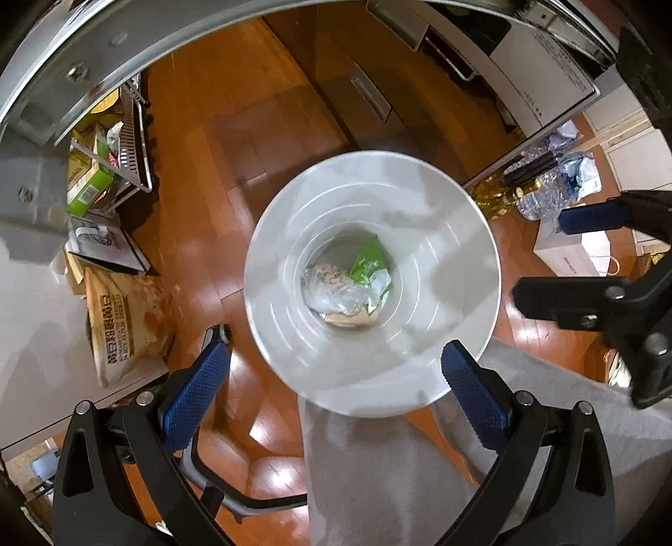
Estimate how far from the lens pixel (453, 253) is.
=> Roughly 31.9 cm.
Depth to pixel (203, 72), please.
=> Roughly 74.5 cm from the viewpoint.
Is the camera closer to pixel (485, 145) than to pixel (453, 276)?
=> Nope
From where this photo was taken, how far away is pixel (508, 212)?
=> 80.6 cm.
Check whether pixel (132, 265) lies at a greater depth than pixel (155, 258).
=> Nope
